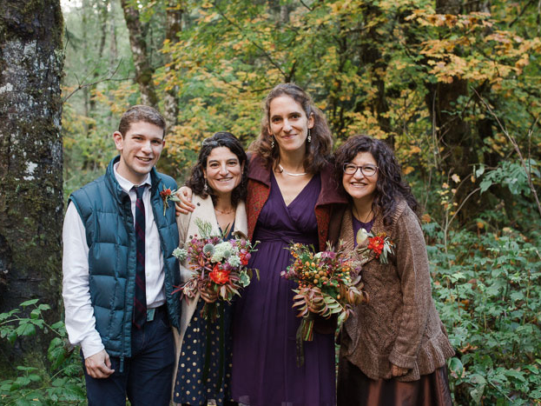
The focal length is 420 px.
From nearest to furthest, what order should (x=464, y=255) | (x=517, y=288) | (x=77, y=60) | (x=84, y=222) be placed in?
(x=84, y=222)
(x=517, y=288)
(x=464, y=255)
(x=77, y=60)

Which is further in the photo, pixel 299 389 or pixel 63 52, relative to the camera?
pixel 63 52

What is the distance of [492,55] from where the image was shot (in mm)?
6876

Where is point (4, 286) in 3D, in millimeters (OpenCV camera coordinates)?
(-2018, 633, 3163)

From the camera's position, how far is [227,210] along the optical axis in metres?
3.04

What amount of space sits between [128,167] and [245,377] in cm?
155

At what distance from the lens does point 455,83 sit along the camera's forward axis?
776cm

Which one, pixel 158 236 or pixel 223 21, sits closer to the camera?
pixel 158 236

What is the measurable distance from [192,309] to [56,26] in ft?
8.45

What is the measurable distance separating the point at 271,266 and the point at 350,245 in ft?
1.76

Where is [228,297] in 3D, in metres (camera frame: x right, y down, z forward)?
(-0.24, 0.54, 2.43)

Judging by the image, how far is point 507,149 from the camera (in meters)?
8.48

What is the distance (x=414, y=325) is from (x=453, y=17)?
4985mm

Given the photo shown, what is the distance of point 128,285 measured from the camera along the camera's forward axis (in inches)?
94.4

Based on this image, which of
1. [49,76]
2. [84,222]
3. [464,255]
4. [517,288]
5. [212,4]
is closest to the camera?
[84,222]

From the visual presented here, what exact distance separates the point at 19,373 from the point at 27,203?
131cm

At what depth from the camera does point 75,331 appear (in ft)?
7.49

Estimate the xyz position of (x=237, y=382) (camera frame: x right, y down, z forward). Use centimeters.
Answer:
(-22, 119, 279)

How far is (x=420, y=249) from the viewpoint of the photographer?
257 cm

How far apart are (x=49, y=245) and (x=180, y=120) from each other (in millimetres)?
7933

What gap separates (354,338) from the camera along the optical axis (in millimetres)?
2737

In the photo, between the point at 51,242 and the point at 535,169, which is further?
the point at 535,169

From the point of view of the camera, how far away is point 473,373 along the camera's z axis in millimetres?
3297
